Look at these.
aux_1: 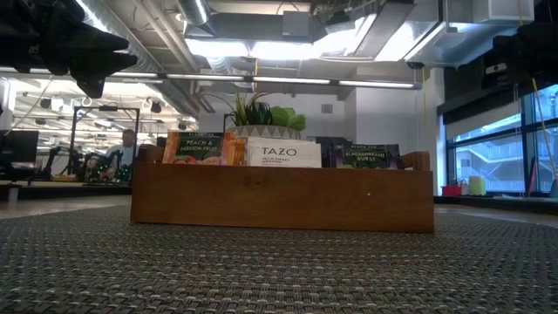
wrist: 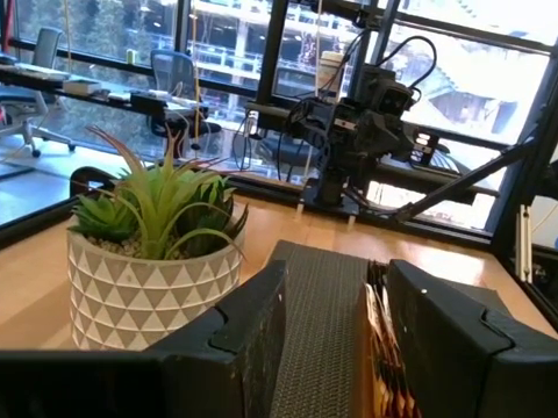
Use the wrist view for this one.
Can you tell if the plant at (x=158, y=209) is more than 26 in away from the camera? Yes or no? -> no
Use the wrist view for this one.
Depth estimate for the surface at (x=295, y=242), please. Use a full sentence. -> Looking through the camera, the surface at (x=295, y=242) is about 25.3 in away.
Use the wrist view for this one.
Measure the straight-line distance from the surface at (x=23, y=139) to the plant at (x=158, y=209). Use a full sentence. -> Going straight from the surface at (x=23, y=139) to the plant at (x=158, y=209) covers 156.7 in.
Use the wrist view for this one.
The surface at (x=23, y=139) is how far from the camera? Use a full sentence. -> Seen from the camera, the surface at (x=23, y=139) lies at a depth of 139.8 in.
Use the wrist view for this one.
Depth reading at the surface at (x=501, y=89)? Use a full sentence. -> The camera sees the surface at (x=501, y=89) at a depth of 93.2 in.
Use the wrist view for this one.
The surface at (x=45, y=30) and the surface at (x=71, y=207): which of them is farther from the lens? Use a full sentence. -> Between the surface at (x=71, y=207) and the surface at (x=45, y=30), the one that lies farther from the camera is the surface at (x=45, y=30).
